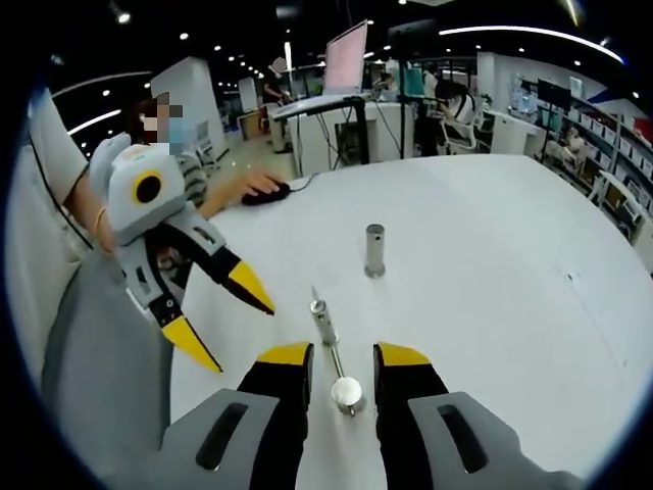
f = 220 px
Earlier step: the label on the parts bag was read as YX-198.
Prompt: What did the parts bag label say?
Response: YX-198

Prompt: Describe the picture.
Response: Two grippers with yellow tips are over a white table with a few small metal parts, while a person uses a mouse nearby in an office-like room.

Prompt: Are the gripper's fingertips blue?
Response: No, they're yellow.

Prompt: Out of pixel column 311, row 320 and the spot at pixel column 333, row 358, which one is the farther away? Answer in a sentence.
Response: Pixel column 311, row 320, it's more distant.

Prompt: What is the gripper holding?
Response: The gripper at the bottom edge isn't holding anything; its jaws are open around a small metal part on the table.

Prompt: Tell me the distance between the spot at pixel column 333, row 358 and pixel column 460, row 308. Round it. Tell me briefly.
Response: Just about 6 inches.

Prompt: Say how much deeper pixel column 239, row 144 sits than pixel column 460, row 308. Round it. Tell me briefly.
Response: 166 inches, approximately.

